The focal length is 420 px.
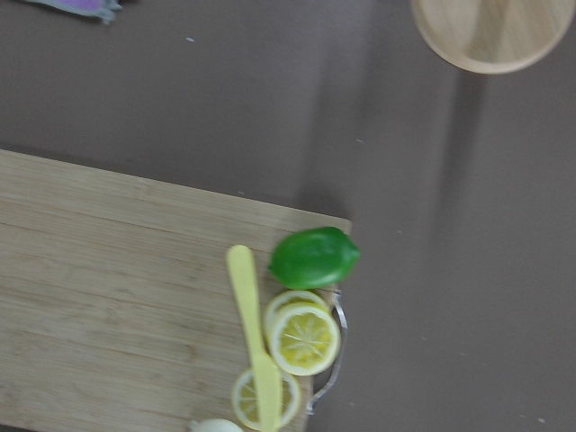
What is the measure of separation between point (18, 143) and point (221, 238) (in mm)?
207

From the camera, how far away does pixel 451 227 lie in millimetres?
381

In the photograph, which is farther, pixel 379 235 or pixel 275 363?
pixel 379 235

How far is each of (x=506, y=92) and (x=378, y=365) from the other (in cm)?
27.7

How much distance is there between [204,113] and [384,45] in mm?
176

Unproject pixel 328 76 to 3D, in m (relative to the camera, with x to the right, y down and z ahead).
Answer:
(0.036, -0.126, 0.380)

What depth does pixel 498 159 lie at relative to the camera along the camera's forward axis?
381 mm

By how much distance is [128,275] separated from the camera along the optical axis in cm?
36.4

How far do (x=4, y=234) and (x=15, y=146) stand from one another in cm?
8.1

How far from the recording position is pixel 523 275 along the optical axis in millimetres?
382

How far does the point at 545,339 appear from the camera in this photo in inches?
15.08

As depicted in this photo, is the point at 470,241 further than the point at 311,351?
Yes

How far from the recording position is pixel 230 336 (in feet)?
1.198

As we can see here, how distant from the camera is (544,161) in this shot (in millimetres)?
382

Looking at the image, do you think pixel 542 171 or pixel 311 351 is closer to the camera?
pixel 311 351

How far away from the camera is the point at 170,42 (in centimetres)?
37.9

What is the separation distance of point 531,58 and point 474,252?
0.181m

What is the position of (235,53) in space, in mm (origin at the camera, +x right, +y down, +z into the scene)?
(-49, -147, 379)

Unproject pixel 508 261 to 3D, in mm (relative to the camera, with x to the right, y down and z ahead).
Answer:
(201, 43, 382)

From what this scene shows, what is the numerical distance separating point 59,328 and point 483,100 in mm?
431

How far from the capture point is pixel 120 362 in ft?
1.197
